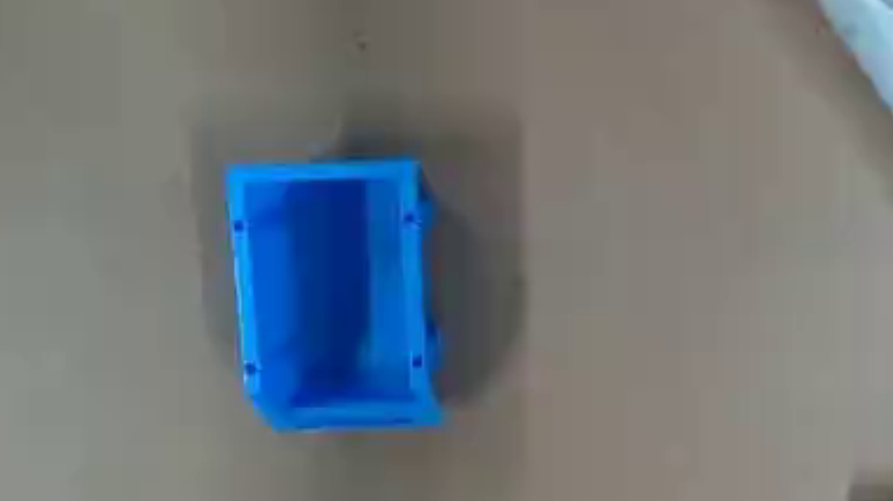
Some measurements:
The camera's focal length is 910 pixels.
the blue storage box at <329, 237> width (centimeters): 11.3
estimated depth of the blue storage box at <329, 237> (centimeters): 61.9
